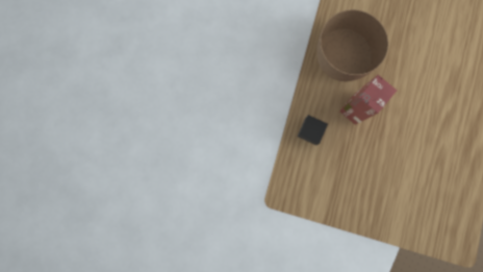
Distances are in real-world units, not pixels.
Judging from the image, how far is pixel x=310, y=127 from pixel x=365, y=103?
126 millimeters
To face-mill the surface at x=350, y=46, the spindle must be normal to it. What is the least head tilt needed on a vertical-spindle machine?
0 deg
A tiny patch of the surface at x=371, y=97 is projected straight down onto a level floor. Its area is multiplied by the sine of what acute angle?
89 deg
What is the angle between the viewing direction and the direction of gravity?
6 deg
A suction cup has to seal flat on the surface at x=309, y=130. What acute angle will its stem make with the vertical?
2 deg
